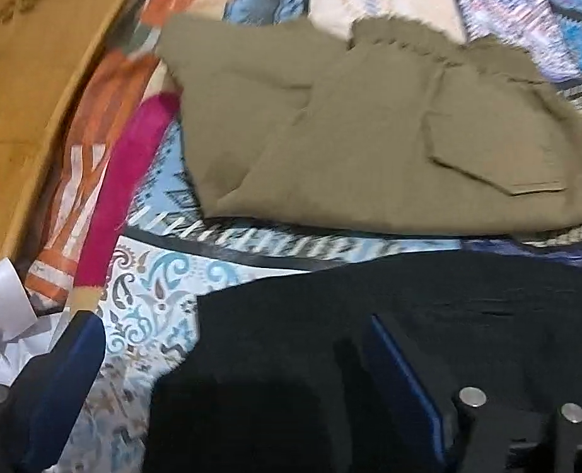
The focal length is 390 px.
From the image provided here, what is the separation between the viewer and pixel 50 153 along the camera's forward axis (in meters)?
0.271

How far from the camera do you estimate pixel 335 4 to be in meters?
0.335

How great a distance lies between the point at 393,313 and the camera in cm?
16.2

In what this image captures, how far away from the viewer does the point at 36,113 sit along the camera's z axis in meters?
0.277

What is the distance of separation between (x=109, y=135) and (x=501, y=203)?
32.5 cm

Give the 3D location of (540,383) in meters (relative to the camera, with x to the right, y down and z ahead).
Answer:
(0.116, 0.067, 0.140)

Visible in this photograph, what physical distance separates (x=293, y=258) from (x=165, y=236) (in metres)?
0.070

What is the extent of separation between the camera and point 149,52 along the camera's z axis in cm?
42.1

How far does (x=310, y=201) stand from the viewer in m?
0.200

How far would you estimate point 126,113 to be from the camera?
1.130 feet

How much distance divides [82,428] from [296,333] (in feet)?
0.321

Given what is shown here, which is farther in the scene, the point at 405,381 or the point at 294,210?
the point at 294,210

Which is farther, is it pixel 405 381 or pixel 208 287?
pixel 208 287

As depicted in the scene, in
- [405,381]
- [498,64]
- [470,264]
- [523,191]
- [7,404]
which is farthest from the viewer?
[498,64]

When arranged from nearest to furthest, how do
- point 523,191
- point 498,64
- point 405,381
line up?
point 405,381 → point 523,191 → point 498,64

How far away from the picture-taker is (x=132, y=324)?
17.6 centimetres

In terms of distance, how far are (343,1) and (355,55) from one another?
0.140 m

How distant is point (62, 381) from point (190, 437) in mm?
70

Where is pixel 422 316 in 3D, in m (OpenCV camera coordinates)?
(0.058, 0.035, 0.160)

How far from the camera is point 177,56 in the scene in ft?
0.719

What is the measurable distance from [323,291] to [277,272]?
36 millimetres

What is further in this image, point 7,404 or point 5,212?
point 5,212

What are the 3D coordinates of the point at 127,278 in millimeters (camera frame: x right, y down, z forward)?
(-83, 22, 186)
